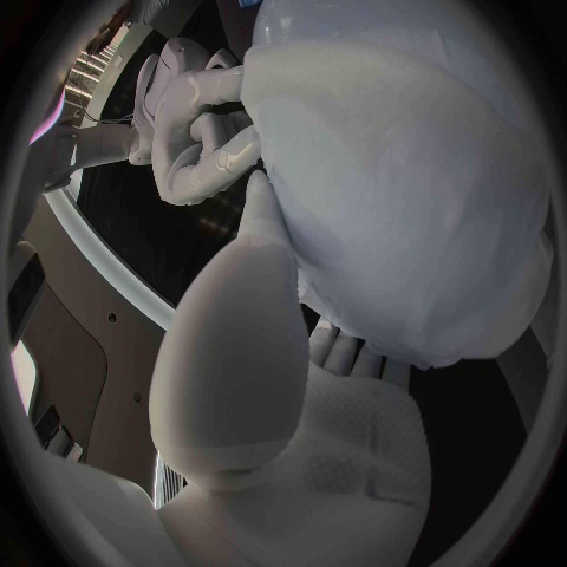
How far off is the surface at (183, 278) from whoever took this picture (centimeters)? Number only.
133.8
